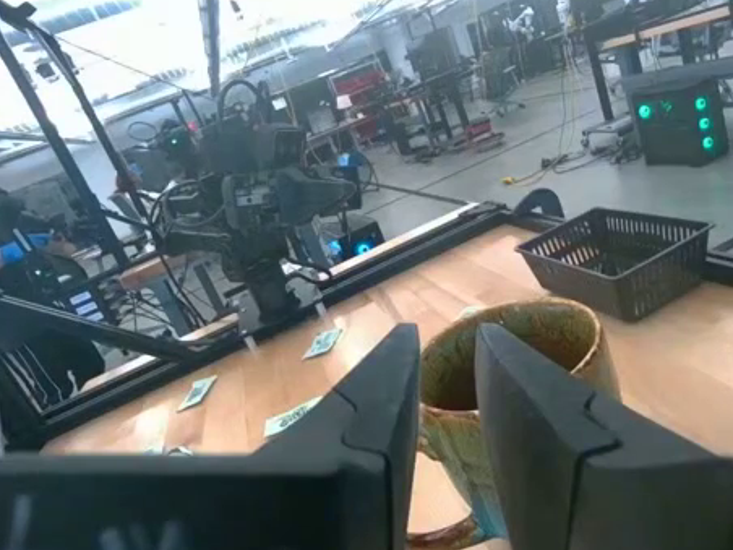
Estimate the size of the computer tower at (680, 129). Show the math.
Real size: about 51.8 cm
Endpoints: (673, 84), (687, 164)
Size in pixels = sqrt((687 - 673)^2 + (164 - 84)^2) = 81 px
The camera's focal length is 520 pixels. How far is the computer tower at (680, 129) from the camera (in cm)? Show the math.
Depth = focal length * real size / size in pixels = 520 * 51.8 / 81 = 332.5 cm
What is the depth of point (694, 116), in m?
3.234
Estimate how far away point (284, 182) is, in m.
0.577
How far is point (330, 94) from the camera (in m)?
4.683
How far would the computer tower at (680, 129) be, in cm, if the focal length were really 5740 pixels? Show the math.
Depth = focal length * real size / size in pixels = 5740 * 51.8 / 81 = 3670.8 cm
